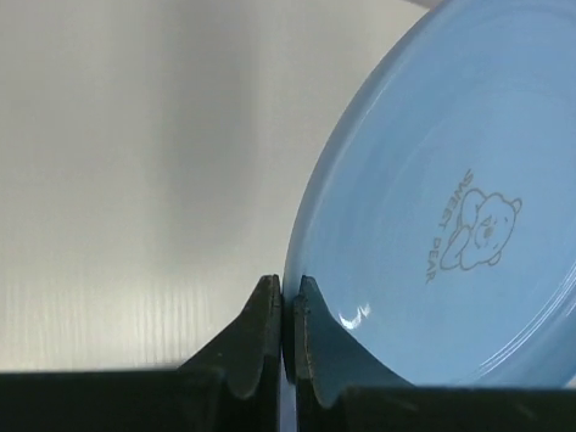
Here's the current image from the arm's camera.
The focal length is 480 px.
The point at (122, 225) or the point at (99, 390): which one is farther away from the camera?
point at (122, 225)
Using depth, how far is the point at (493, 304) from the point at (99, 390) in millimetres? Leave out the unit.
206
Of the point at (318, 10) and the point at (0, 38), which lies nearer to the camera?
point at (0, 38)
